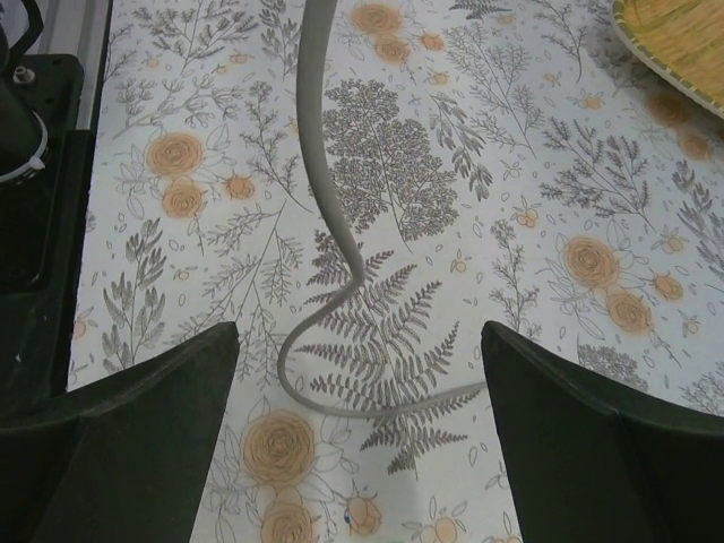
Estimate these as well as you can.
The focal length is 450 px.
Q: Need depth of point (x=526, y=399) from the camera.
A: 0.108 m
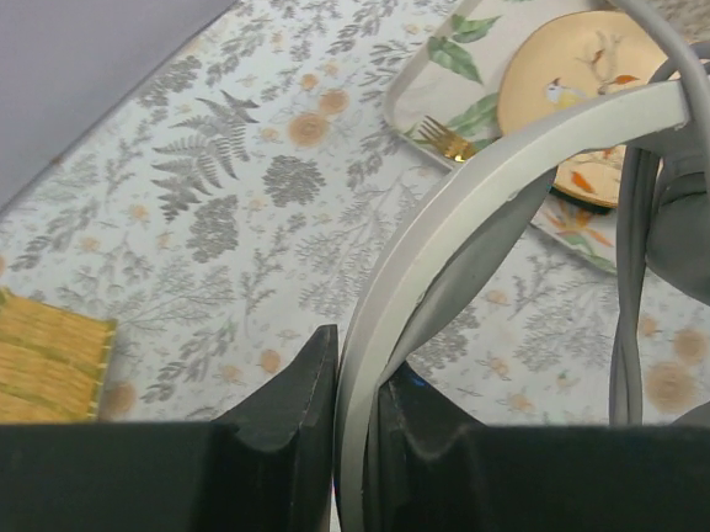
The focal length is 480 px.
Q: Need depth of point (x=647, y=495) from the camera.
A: 0.030 m
